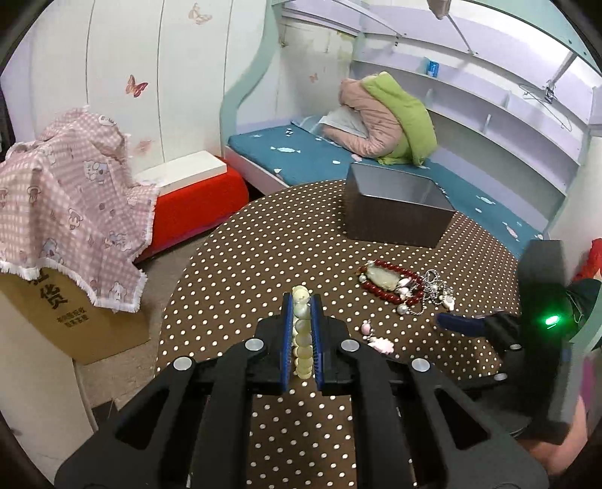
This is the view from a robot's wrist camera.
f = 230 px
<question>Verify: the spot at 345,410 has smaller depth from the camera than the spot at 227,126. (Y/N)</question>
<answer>Y</answer>
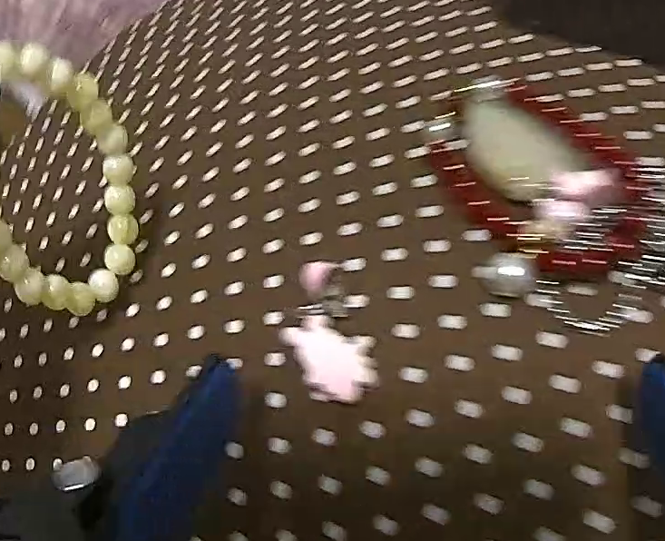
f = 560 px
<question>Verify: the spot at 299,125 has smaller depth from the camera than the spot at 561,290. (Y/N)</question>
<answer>N</answer>
